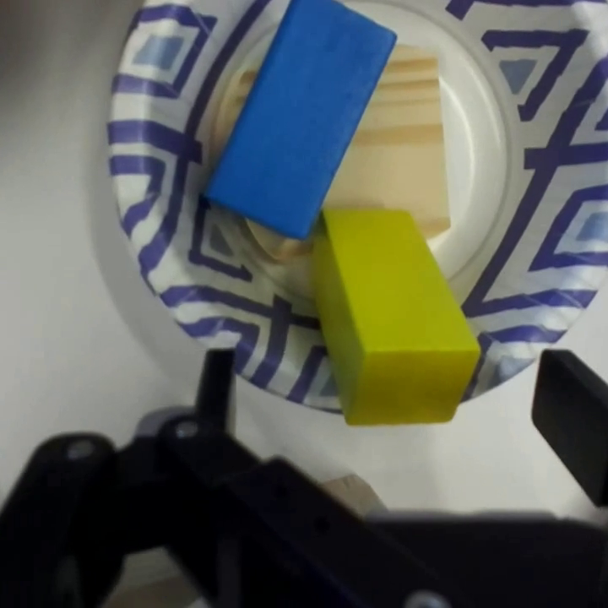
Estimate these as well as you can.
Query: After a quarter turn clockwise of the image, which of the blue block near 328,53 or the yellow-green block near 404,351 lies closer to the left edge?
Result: the yellow-green block
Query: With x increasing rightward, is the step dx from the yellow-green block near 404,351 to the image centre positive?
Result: no
